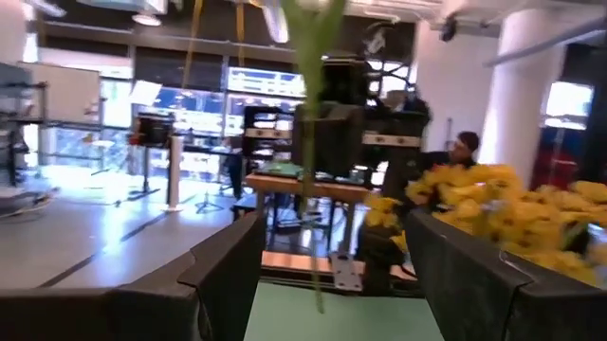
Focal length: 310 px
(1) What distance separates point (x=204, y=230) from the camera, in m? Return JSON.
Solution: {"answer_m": 3.03}
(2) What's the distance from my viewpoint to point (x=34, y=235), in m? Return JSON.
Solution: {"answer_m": 2.55}
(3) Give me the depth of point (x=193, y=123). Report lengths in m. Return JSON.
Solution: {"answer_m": 3.89}
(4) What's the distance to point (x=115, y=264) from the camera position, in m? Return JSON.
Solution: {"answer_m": 2.22}
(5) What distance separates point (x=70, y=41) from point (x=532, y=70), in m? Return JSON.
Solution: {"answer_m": 5.87}
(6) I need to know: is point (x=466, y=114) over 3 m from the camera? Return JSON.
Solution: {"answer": true}
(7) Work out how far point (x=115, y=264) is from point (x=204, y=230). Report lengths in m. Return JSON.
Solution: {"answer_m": 0.90}
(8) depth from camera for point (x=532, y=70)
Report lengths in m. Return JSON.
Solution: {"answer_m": 3.69}
